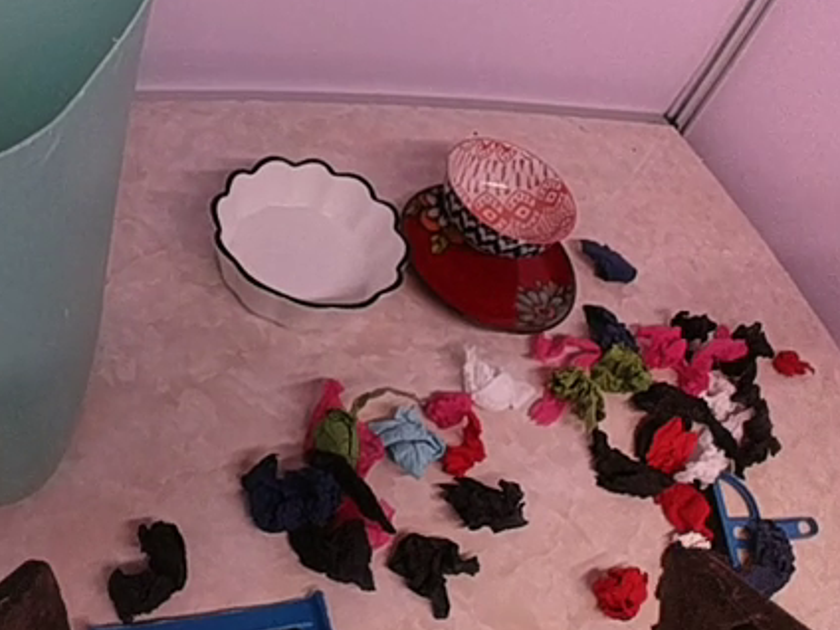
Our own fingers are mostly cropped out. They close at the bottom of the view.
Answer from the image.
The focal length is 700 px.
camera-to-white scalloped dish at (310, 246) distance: 522 millimetres
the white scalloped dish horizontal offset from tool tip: left: 32 millimetres
